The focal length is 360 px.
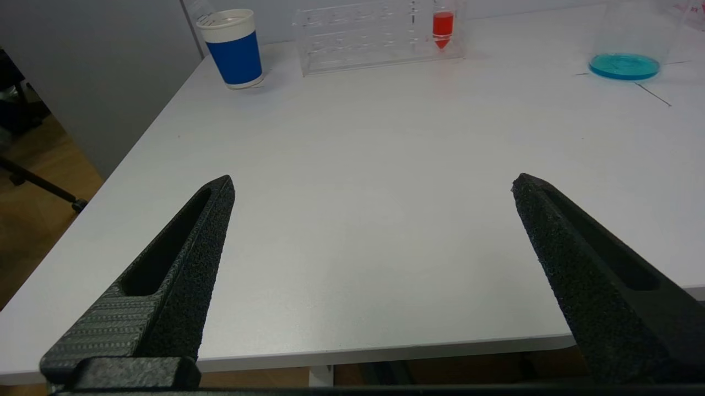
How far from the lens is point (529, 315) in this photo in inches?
8.54

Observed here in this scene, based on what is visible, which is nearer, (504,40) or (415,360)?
(415,360)

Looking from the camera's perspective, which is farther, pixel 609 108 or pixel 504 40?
pixel 504 40

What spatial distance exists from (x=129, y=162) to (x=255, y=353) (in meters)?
0.306

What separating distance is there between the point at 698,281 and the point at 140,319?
11.87 inches

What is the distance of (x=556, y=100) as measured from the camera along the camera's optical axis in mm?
398

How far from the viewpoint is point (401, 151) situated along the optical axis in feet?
1.184

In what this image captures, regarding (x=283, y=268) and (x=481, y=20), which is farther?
(x=481, y=20)

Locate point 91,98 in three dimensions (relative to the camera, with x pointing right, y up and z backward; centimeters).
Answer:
(-61.1, 23.0, -83.6)

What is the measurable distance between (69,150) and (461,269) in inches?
102.56

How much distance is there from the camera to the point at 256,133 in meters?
0.425

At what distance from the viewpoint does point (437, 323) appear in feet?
0.723

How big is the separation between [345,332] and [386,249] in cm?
7.1

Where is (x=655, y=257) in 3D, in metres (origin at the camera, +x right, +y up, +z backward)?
(0.205, -0.042, -0.236)

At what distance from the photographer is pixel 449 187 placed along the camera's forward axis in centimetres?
31.1

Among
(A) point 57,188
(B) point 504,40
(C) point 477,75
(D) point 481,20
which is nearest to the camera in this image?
(C) point 477,75

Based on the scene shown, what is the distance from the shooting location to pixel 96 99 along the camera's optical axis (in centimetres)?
83.8

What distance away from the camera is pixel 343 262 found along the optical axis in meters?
0.265

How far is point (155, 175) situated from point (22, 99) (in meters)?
2.891

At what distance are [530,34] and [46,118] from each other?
3.169m

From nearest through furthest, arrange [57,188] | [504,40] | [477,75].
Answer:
[477,75] → [504,40] → [57,188]

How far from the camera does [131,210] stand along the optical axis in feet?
1.128

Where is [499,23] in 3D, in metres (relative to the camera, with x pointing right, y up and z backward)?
(0.261, 0.297, -0.609)
